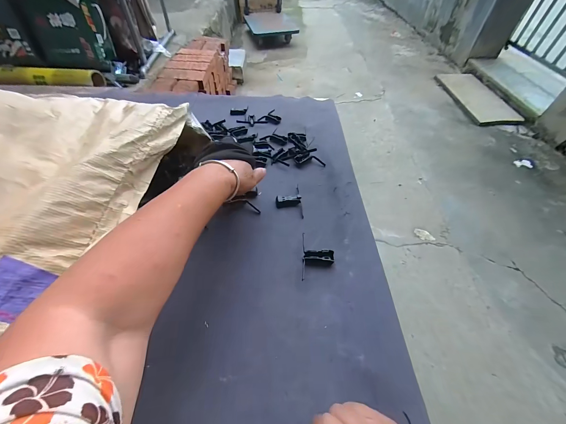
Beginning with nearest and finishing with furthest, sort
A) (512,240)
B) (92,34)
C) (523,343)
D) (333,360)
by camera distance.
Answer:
(333,360) → (523,343) → (92,34) → (512,240)

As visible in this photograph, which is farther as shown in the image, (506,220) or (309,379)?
(506,220)

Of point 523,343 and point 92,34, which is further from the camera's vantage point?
point 92,34

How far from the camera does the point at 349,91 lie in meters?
1.808

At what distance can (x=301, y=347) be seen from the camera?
0.303 meters

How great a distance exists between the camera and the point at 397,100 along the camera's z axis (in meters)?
1.767

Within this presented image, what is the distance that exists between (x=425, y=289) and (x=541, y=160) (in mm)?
1125

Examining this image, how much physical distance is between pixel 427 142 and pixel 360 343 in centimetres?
147.3

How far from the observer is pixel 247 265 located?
0.380m

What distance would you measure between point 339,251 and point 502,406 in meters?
0.740

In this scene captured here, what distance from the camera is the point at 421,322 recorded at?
2.572 ft

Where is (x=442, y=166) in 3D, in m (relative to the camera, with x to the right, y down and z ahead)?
(0.821, -0.234, 1.242)

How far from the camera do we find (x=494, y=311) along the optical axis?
2.712 ft

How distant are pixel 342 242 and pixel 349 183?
152mm

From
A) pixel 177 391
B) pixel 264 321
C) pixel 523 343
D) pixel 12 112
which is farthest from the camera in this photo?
pixel 523 343

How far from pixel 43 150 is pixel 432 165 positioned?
145.1 cm

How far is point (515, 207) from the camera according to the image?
44.15 inches

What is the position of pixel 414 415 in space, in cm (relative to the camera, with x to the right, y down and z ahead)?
(14.1, 21.8, 25.8)

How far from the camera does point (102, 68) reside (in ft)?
3.342

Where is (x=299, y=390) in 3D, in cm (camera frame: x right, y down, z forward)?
(1.8, 20.2, 27.2)

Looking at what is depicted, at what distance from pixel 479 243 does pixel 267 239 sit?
106.4 cm

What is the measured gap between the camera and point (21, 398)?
12.1cm

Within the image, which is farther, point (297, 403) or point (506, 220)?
point (506, 220)
